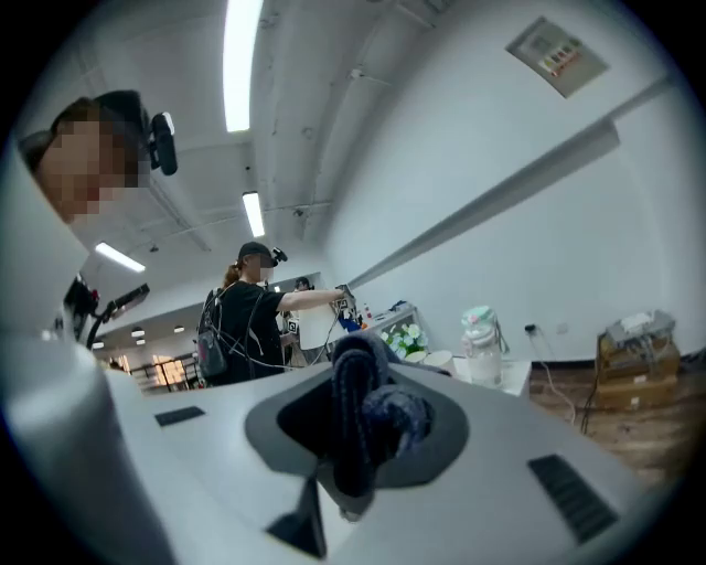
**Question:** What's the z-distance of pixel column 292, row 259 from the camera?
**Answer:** 424.8 centimetres

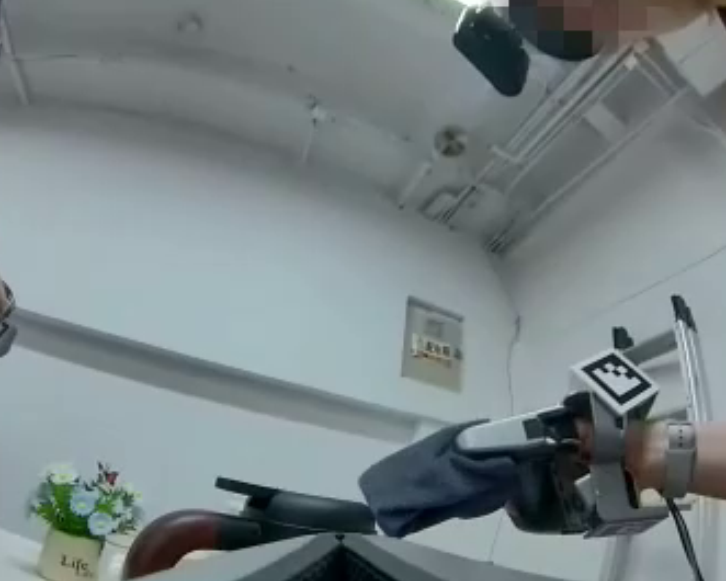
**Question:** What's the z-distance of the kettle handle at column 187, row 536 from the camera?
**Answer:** 12.1 centimetres

